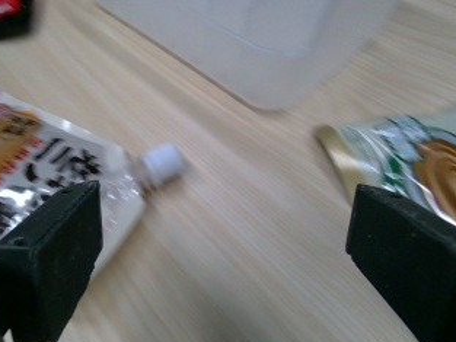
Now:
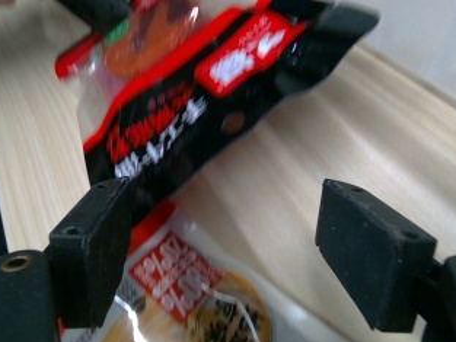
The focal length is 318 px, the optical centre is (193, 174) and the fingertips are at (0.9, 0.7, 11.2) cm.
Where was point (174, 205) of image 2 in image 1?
out of view
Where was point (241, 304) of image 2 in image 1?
[24, 118]
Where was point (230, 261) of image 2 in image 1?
[26, 105]
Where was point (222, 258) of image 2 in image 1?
[22, 105]
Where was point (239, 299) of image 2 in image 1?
[24, 116]
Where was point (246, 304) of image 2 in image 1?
[27, 118]
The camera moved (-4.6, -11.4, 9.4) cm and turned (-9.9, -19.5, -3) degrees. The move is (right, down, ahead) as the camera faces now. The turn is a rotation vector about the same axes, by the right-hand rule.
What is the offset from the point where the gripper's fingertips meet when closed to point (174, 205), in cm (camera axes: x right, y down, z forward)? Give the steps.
Same point in image 1: out of view, so can't triangulate
Estimated depth ~ 13.4 cm
Right of the camera = (x - centre x) * depth / focal length = (174 - 193) * 13.4 / 318 = -0.8 cm
Down from the camera = (y - centre y) * depth / focal length = (205 - 174) * 13.4 / 318 = 1.3 cm
From the fingertips = (right, down, depth) - fingertips = (-0.8, 1.3, 13.4) - (0.9, 0.7, 11.2) = (-1.7, 0.6, 2.2) cm
If I closed now, would that point be between the fingertips? no
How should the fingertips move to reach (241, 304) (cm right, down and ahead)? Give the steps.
Same point in image 1: (24, 118)
Lens distortion: small
Corrected for the turn = (24, 118) rotated by (9.9, 19.5, 3) degrees = (145, 62)
Parallax in y = 62 - 304 = -242 px
Pixels from centre = 62 - 174 = -112 px
Depth = (focal length * move down - pixels from centre * move ahead) / parallax = (318 * (-11.4) - (-112) * 9.4) / (-242) = (-3625.2 - (-1052.8)) / (-242) = -2572.4 / (-242) = 10.6 cm
Right of the camera = (x - centre x) * depth / focal length = (241 - 193) * 10.6 / 318 = 1.6 cm
Down from the camera = (y - centre y) * depth / focal length = (304 - 174) * 10.6 / 318 = 4.3 cm
From the fingertips = (right, down, depth) - fingertips = (1.6, 4.3, 10.6) - (0.9, 0.7, 11.2) = (0.7, 3.6, -0.6) cm
If I closed now, would that point be between the fingertips? no
